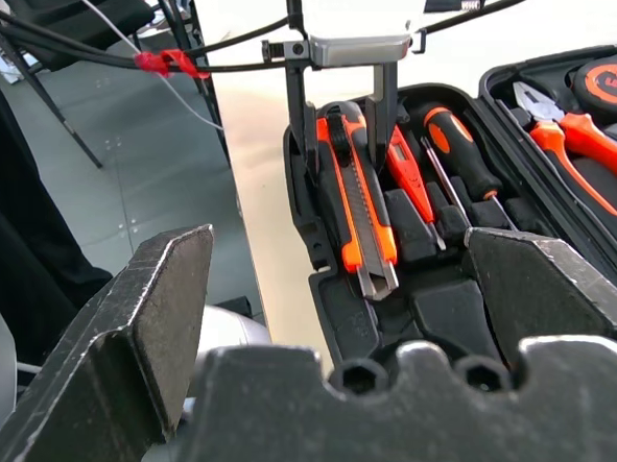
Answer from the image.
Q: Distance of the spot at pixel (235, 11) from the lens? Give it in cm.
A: 45.5 cm
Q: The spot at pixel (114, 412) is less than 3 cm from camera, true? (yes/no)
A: No
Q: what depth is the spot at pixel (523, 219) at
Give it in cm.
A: 23.3 cm
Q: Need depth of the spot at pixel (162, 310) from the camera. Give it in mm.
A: 68 mm
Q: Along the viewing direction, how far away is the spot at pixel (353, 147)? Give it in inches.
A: 10.4 in
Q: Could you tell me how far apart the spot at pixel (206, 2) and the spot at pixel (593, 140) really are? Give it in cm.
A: 42.4 cm
